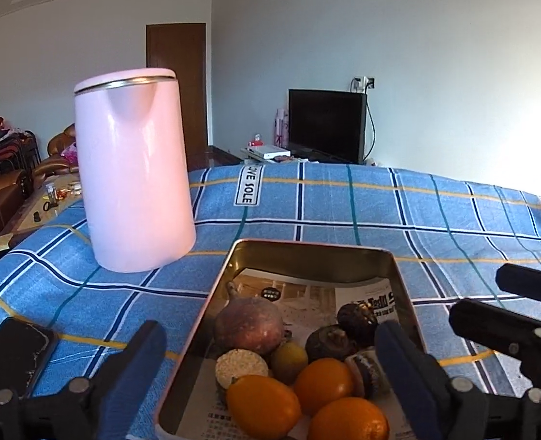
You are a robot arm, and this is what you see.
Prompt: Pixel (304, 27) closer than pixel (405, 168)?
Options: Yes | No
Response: No

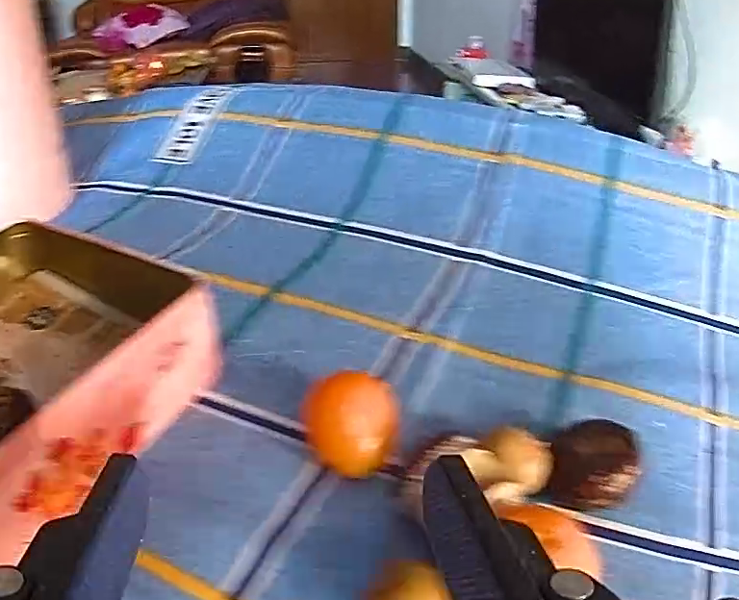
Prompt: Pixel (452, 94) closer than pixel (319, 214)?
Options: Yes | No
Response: No

